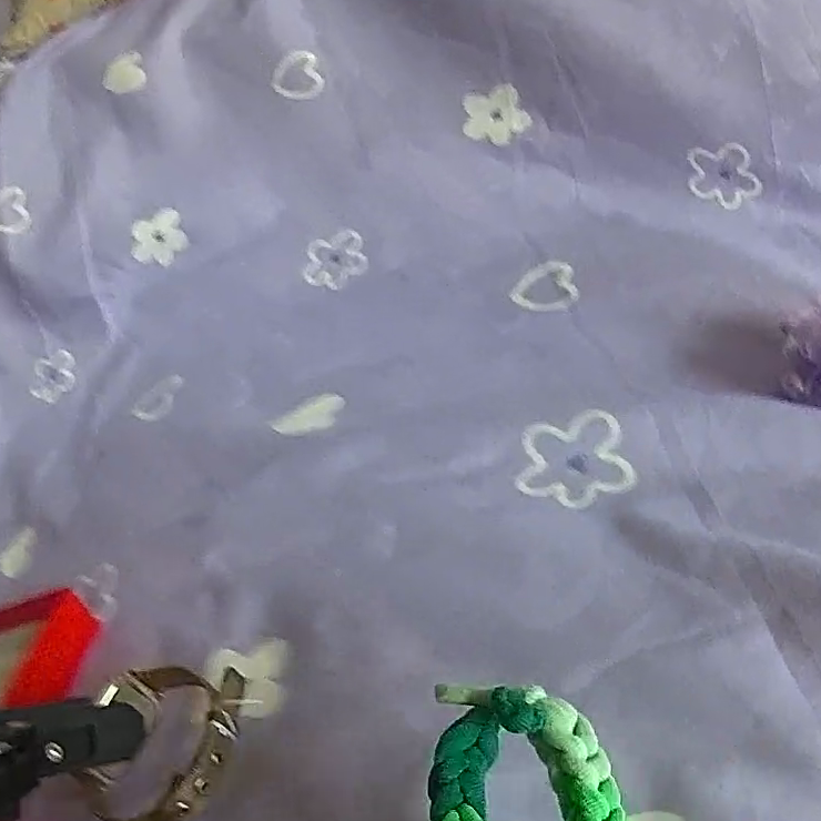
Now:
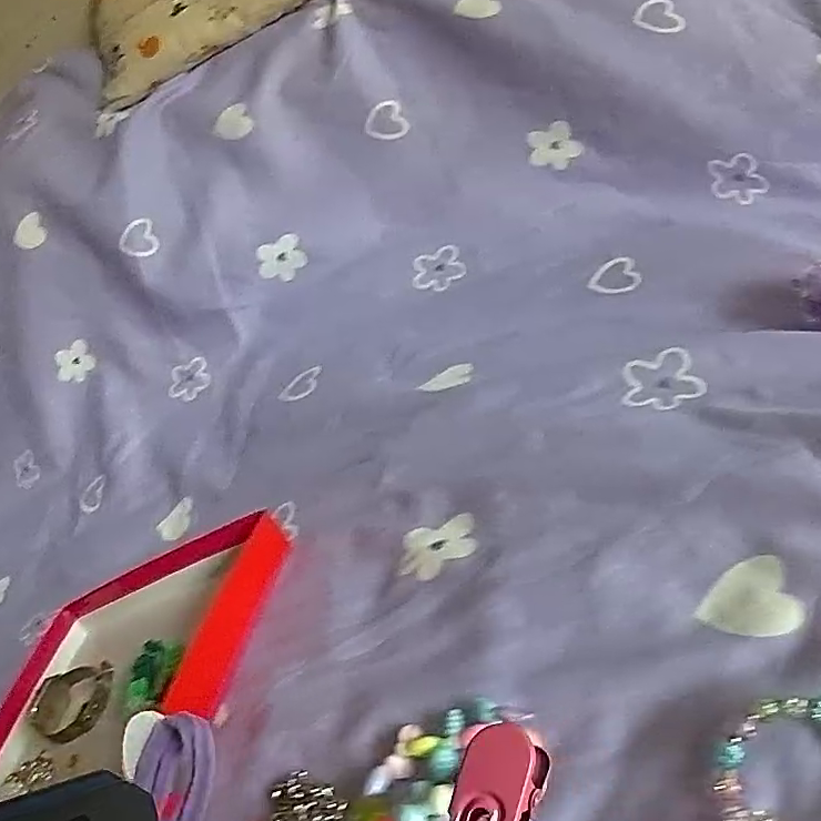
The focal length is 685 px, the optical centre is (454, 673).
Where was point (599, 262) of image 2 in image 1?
[529, 266]
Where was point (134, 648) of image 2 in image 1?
out of view
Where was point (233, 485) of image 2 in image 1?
[70, 522]
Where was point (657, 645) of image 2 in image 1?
out of view
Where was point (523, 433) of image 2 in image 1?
[376, 520]
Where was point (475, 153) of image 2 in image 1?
[397, 119]
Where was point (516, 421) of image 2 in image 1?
[372, 498]
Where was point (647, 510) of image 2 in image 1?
hidden
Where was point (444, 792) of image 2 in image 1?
out of view
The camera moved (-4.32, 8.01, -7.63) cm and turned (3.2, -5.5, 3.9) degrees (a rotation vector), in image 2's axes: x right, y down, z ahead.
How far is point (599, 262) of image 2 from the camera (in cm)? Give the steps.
Match in image 1: (529, 266)
Lens distortion: too large to triangulate
Depth ≈ 40.8 cm
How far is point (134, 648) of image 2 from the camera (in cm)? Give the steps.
Match in image 1: out of view, so can't triangulate
Depth ≈ 39.2 cm
